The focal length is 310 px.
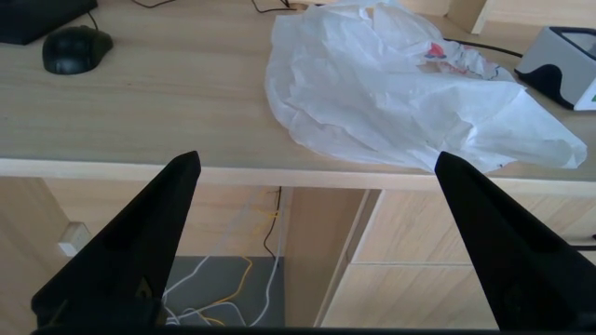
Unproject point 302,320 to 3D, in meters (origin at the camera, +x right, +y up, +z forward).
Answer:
(0.006, -0.350, 0.714)

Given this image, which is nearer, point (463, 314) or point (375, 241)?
point (375, 241)

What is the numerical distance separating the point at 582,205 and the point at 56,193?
123.8 centimetres

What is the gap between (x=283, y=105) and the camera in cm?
31.0

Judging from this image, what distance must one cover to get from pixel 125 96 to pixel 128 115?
0.037 metres

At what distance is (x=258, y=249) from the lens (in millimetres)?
1215

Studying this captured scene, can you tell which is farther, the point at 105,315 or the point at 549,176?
the point at 549,176

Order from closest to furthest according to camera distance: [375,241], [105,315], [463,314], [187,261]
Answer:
1. [105,315]
2. [375,241]
3. [463,314]
4. [187,261]

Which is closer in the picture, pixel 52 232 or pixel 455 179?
pixel 455 179

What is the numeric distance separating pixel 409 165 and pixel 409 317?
370mm

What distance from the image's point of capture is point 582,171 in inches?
11.80

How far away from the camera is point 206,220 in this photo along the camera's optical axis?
42.62 inches

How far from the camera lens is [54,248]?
0.962 meters

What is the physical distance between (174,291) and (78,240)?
0.371m

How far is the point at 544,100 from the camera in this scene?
421 mm

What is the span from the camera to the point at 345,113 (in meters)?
0.297

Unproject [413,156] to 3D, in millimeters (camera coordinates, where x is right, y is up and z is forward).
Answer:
(101, 14, 270)

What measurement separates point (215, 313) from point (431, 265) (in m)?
0.924

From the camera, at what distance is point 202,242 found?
46.18 inches

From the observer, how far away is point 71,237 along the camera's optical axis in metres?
0.992

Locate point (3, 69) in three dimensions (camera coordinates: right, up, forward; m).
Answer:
(-0.336, 0.117, 0.341)

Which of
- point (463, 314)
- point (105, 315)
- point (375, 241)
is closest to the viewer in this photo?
point (105, 315)

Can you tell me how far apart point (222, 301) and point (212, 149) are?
0.995m
